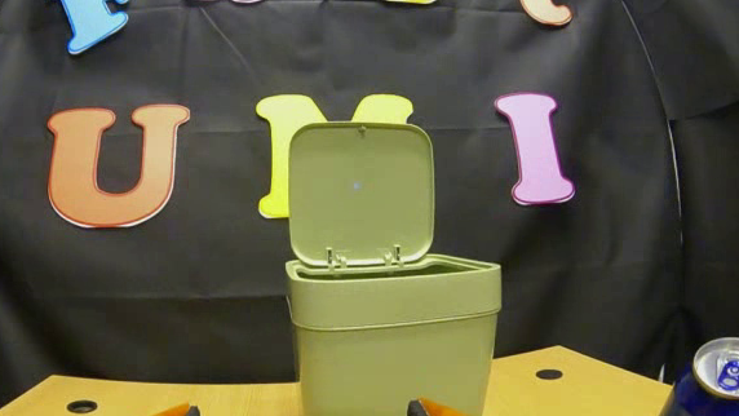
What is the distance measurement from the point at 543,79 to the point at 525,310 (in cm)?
61.1

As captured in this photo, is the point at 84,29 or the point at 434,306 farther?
the point at 84,29

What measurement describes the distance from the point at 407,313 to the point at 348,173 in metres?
0.224

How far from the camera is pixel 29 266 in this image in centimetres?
56.4

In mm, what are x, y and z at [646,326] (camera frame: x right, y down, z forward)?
(742, 322, 869)

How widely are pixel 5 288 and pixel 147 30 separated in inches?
26.58

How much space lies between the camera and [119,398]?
53.3cm

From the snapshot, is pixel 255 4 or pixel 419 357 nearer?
pixel 419 357

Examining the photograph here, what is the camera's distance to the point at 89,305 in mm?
603

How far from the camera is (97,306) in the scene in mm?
608

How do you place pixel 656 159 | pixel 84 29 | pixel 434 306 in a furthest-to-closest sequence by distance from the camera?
pixel 656 159 → pixel 84 29 → pixel 434 306

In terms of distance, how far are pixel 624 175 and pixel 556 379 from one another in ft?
1.942

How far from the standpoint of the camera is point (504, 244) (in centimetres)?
82.2

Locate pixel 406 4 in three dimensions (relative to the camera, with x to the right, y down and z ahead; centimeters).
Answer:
(10.5, -56.3, 89.8)

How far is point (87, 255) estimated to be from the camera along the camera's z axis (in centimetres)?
61.6

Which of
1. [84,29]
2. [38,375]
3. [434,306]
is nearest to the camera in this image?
[434,306]

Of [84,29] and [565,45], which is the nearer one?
[84,29]

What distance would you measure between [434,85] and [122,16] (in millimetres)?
717

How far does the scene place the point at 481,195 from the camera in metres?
0.828

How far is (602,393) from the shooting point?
56.8cm

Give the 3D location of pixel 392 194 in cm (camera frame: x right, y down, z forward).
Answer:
(2.7, -1.9, 49.4)

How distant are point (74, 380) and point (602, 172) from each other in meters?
1.256

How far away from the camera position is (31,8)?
2.029 ft
